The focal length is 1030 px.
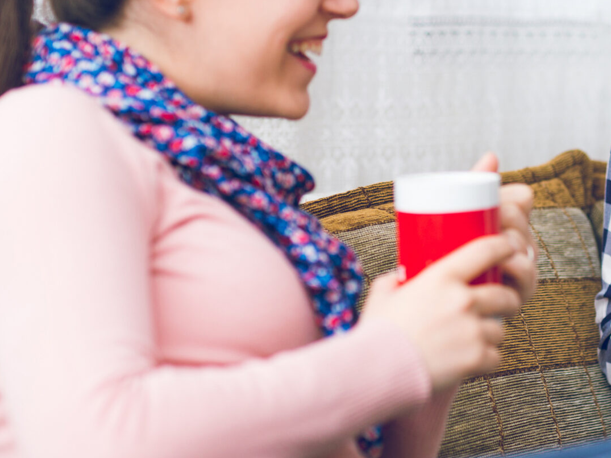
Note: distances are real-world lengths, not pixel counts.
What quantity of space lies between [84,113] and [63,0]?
211 mm

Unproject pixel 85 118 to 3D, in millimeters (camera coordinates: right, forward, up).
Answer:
(-146, 725, 75)

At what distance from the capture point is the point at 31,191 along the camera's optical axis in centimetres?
68

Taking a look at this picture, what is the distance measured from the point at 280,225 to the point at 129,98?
16 centimetres

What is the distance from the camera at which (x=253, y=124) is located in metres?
1.48

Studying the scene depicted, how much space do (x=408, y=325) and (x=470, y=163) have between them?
3.18ft

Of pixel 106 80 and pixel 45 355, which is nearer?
pixel 45 355

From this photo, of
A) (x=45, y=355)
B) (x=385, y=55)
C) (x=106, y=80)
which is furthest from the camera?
(x=385, y=55)

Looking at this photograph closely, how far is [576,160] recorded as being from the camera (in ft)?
4.82

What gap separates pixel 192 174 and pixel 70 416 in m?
0.24

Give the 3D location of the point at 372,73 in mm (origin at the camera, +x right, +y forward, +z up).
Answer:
(99, 1528, 231)

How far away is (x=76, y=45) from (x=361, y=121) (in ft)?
2.45

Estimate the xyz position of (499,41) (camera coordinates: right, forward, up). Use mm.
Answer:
(307, 1613, 299)

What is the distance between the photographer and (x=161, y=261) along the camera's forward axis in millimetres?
755

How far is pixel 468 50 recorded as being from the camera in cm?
159

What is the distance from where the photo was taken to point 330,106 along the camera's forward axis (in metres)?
1.52

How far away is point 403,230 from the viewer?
77cm

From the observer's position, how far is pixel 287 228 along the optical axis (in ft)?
2.81

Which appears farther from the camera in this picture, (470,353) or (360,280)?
(360,280)

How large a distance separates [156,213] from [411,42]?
877 millimetres

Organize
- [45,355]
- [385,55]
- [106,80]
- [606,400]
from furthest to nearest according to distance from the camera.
[385,55]
[606,400]
[106,80]
[45,355]

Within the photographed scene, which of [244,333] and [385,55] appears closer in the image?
[244,333]

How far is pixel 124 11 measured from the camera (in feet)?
2.85
